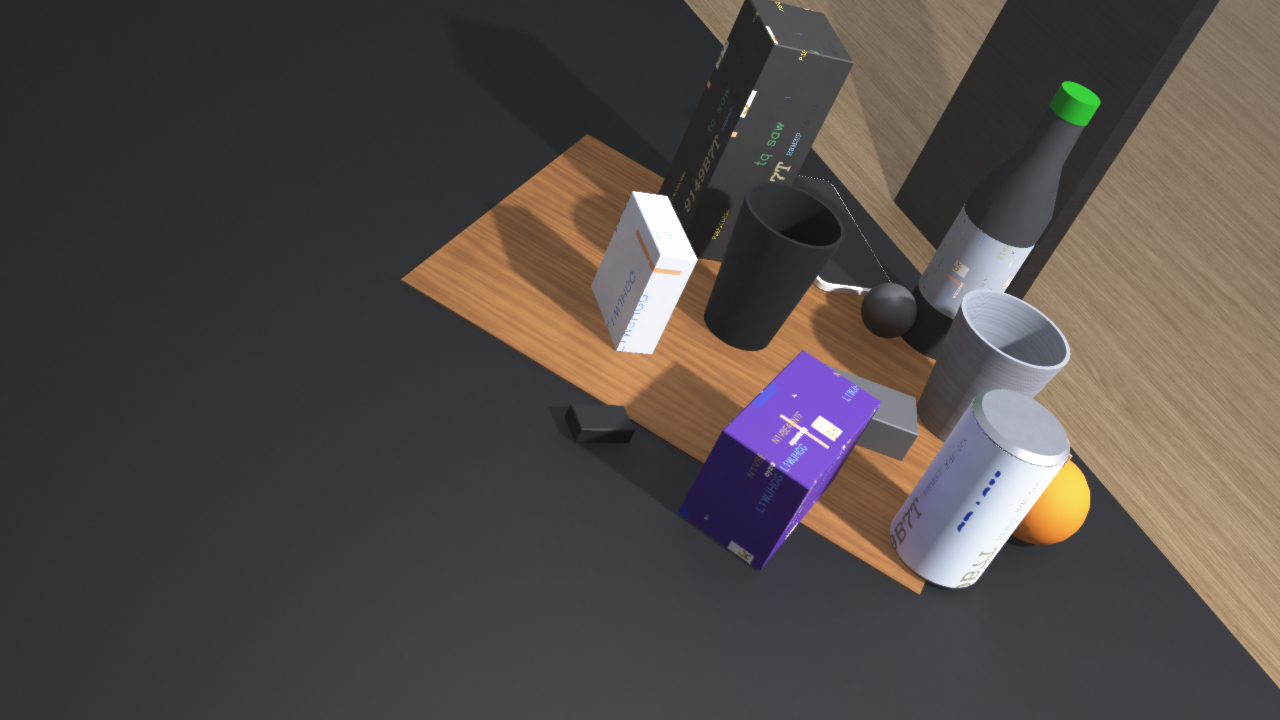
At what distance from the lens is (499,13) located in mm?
1345

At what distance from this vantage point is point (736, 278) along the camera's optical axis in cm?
104.8

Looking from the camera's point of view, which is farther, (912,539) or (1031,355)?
(1031,355)

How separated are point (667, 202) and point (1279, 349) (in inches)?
87.09

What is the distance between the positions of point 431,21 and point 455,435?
51.4 centimetres

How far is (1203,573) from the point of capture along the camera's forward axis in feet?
7.279

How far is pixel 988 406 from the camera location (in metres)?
0.911

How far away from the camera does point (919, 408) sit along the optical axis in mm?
1099

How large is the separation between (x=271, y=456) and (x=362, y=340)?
12.6 cm

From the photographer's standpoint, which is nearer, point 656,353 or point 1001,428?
point 1001,428

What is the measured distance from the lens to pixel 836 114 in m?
2.955

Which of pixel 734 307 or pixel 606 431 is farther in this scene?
pixel 734 307

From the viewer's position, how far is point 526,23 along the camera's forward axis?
1349 millimetres

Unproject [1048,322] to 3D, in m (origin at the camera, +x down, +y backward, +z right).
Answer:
(-0.027, -1.079, 0.295)

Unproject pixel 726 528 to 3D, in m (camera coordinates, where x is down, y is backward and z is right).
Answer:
(0.102, -0.909, 0.053)

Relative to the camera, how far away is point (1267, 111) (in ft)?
12.830

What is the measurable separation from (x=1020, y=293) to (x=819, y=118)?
156.9 centimetres
